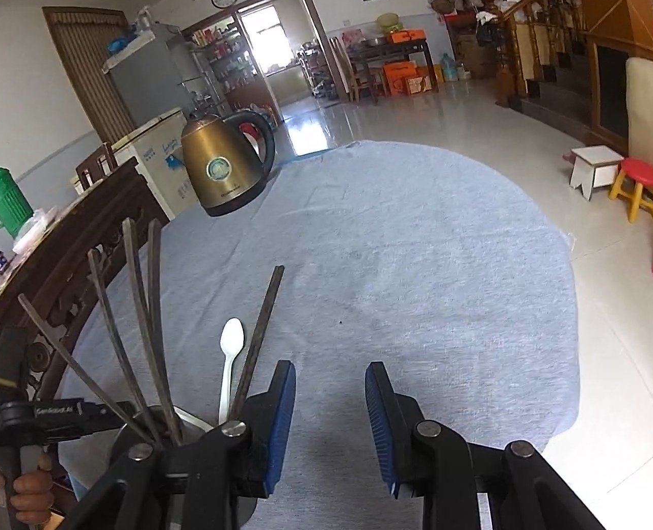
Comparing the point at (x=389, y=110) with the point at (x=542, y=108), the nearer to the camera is the point at (x=542, y=108).
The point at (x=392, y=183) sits 0.5 m from the camera.
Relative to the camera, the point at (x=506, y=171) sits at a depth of 1.6 m.
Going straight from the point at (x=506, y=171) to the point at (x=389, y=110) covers 2.0 m.
